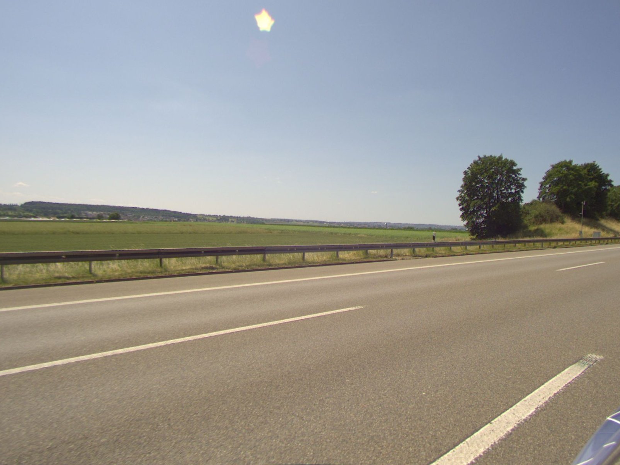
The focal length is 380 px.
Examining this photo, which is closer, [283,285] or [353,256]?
[283,285]

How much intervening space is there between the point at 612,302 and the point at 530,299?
65.1 inches

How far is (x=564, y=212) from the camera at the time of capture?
2469 inches

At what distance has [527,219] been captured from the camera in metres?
62.3

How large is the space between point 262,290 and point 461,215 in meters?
61.0

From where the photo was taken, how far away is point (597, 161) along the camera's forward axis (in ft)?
237

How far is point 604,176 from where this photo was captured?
72.8m

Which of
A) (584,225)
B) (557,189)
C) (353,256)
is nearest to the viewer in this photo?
(353,256)

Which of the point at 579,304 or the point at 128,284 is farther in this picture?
the point at 128,284

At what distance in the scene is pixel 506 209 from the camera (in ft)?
186

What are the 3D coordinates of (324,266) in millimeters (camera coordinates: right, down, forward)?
(581, 1299, 15358)

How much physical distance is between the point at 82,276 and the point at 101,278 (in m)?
0.47

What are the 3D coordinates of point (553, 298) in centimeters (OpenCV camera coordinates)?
(529, 139, 835)

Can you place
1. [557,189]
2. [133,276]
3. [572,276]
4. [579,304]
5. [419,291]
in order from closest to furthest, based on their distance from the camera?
[579,304] → [419,291] → [133,276] → [572,276] → [557,189]

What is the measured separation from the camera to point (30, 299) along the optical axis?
7.93 metres

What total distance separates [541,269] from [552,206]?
57141 millimetres

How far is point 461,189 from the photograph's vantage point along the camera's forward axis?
60.7 meters

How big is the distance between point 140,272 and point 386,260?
10.9 metres

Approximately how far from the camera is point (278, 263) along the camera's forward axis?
14.7m

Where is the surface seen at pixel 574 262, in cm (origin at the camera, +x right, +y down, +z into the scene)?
(1216, 135, 1766)

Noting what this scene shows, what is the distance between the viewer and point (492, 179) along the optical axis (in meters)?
57.0

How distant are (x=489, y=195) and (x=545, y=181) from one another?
20540 mm
